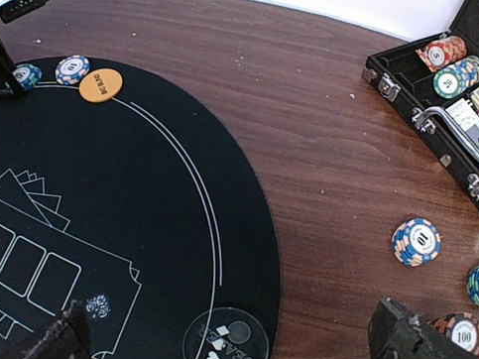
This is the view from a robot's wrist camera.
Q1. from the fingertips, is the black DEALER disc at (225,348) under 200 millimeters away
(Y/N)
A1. Y

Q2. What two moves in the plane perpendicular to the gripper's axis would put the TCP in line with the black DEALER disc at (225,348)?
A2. left: 4 millimeters; down: 125 millimeters

